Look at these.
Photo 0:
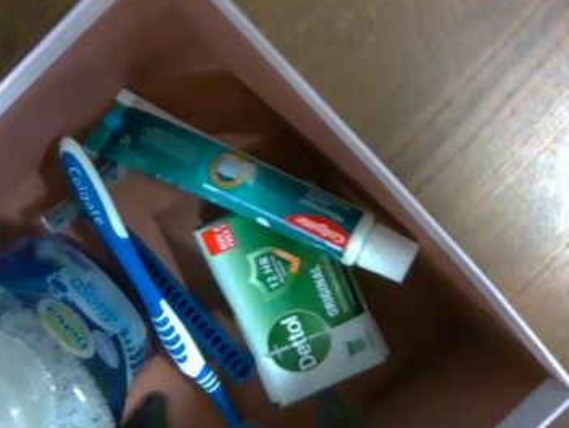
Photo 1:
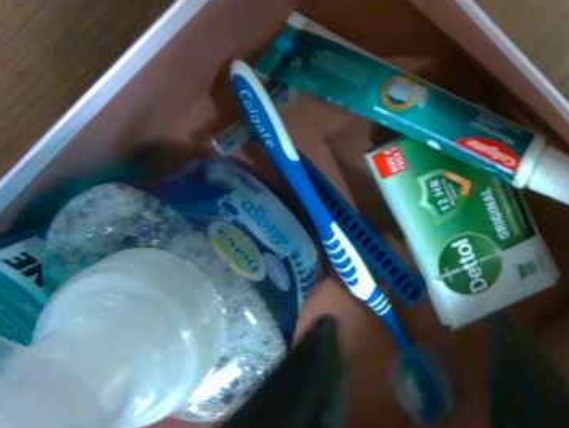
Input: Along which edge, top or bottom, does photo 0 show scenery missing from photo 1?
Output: top
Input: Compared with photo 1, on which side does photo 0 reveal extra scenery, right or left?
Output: right
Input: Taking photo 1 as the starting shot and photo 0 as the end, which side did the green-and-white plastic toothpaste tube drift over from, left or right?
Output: right
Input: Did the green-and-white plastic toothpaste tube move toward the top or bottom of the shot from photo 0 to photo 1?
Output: top
